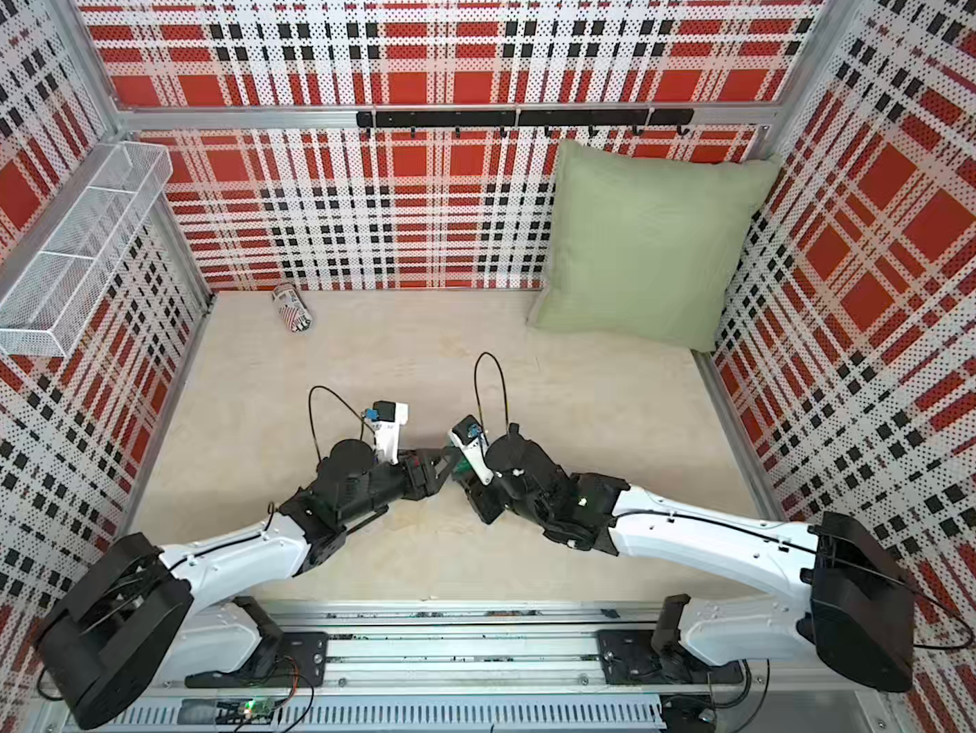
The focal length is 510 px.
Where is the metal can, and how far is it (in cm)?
(288, 301), 118.5 cm
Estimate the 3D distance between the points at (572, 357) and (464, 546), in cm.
48.0
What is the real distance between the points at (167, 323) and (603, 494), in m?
0.985
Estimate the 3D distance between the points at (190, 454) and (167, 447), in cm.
5.1
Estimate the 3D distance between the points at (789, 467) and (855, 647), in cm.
60.4
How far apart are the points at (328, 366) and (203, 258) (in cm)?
40.8
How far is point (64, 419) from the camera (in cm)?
79.9
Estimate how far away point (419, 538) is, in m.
0.877
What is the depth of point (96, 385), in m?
0.881
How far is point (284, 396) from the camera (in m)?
1.066
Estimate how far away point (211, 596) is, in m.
0.488
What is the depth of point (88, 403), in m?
0.856
